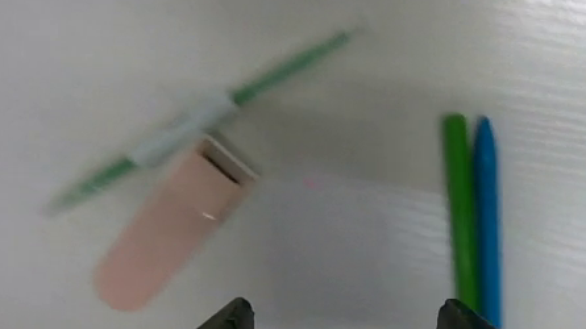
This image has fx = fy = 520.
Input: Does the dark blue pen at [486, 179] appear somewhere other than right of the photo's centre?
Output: no
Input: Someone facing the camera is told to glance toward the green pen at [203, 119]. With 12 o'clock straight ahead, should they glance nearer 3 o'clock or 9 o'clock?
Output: 3 o'clock
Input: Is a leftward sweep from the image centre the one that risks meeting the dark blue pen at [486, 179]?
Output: no
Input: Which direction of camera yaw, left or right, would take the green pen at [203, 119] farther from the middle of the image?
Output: right
